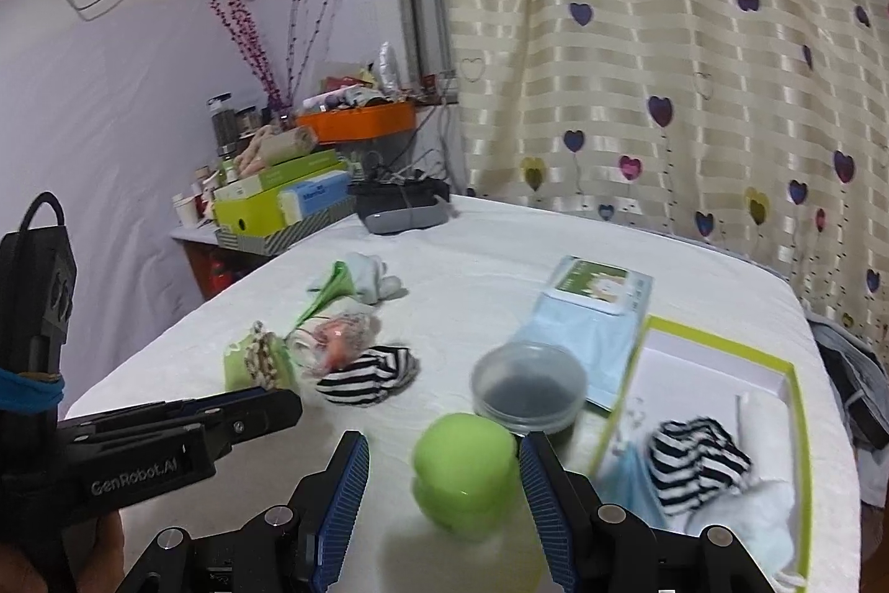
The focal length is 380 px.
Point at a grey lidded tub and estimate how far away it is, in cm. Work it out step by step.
Position in the image: (529, 385)
Endpoints: (470, 376), (585, 398)
Size in the image = sqrt((585 - 470)^2 + (398 - 376)^2) = 117 px
Actual size ≈ 6.9 cm
Distance = focal length * actual size / size in the image = 380 * 6.9 / 117 = 22.4 cm
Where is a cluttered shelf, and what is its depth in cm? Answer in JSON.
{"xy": [293, 195], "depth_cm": 62.0}
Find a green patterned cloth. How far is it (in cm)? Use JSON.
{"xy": [257, 357], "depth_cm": 29.3}
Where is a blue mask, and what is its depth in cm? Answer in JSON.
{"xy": [632, 488], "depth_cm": 17.7}
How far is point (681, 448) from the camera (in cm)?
17.5
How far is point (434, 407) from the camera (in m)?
0.287
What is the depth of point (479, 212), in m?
0.624
